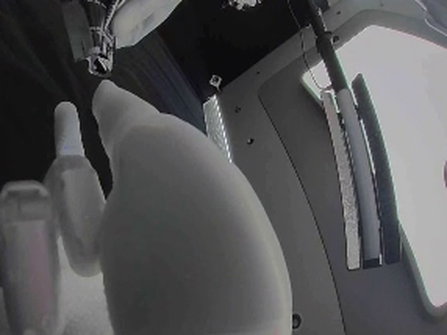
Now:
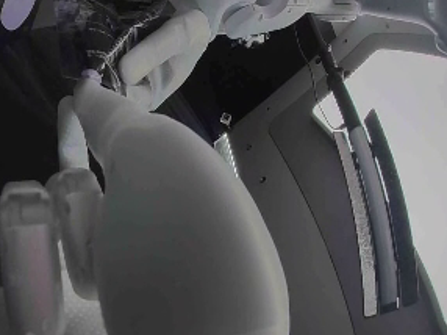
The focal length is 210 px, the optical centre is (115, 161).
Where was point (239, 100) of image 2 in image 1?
[230, 66]
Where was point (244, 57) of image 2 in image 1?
[235, 19]
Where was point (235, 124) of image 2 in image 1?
[224, 87]
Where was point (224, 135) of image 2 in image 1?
[213, 97]
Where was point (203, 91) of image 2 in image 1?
[193, 52]
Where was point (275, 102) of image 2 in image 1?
[265, 67]
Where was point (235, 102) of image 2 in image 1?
[225, 67]
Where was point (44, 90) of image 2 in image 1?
[32, 45]
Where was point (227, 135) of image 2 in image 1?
[216, 97]
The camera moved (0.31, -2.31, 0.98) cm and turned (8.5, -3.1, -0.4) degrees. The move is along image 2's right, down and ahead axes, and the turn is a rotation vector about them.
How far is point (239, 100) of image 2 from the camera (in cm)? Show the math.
In image 1: (230, 66)
Lens distortion: too large to triangulate
Depth ~ 250.2 cm
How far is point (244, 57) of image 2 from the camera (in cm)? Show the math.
In image 1: (235, 19)
Lens distortion: too large to triangulate
Depth ~ 222.5 cm
